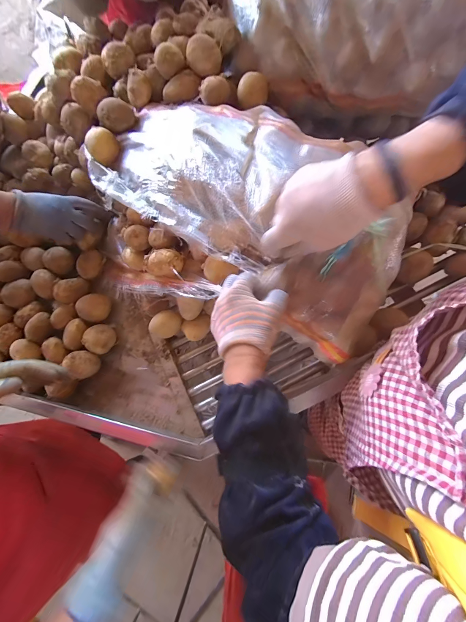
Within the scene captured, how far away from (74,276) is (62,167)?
234 mm

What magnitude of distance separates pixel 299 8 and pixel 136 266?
492 mm

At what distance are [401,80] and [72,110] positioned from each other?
55.7 cm

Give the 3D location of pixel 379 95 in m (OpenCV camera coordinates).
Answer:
(0.233, -0.341, 0.438)

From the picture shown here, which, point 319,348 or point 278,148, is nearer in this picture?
point 278,148

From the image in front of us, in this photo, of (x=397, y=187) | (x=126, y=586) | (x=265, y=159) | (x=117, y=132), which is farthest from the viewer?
(x=126, y=586)

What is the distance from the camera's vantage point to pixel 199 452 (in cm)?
47.0

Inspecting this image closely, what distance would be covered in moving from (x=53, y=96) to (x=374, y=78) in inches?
23.25

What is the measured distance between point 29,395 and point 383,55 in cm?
82.9

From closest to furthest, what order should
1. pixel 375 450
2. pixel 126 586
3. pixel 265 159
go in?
pixel 375 450
pixel 265 159
pixel 126 586

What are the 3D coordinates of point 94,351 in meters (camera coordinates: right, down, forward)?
(-0.271, 0.080, 0.537)

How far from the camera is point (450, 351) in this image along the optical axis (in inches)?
9.06

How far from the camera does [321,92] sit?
48.9 cm

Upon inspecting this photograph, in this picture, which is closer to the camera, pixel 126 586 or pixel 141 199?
pixel 141 199

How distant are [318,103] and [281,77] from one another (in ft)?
0.273

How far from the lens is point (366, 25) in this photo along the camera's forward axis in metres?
0.398

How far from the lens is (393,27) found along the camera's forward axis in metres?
0.380

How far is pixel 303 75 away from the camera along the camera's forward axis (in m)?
0.473

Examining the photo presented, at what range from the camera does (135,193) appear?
18.06 inches

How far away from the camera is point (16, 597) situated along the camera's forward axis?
0.405 metres

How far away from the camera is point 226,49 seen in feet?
1.584

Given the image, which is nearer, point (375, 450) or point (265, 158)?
point (375, 450)

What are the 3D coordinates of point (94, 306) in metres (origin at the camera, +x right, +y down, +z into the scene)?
(-0.280, -0.009, 0.555)
